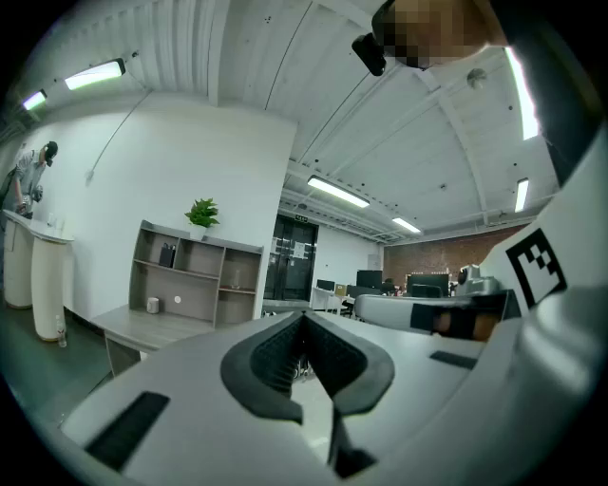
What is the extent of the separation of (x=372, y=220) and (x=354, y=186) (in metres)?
1.726

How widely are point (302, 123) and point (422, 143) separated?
1573 mm

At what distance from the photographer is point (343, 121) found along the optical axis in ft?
4.487

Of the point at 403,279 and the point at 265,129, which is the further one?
the point at 403,279

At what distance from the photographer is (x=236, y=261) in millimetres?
990

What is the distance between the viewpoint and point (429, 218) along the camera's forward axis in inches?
123.09

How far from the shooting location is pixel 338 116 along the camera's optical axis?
4.282 ft

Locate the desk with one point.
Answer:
(132,327)

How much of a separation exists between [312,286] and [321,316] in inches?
163.85

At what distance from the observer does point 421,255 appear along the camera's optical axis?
402.2 cm

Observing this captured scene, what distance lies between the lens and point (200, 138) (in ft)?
3.061

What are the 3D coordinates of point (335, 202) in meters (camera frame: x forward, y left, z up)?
(3.285, -0.731, 0.952)

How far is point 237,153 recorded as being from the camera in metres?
1.070

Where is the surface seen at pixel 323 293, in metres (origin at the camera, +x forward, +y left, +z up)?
(4.184, -0.559, -1.562)

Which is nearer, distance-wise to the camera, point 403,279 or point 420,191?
point 420,191

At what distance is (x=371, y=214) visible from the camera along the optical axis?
11.729 ft

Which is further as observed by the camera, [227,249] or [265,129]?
[265,129]

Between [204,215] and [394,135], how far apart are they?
2183 millimetres
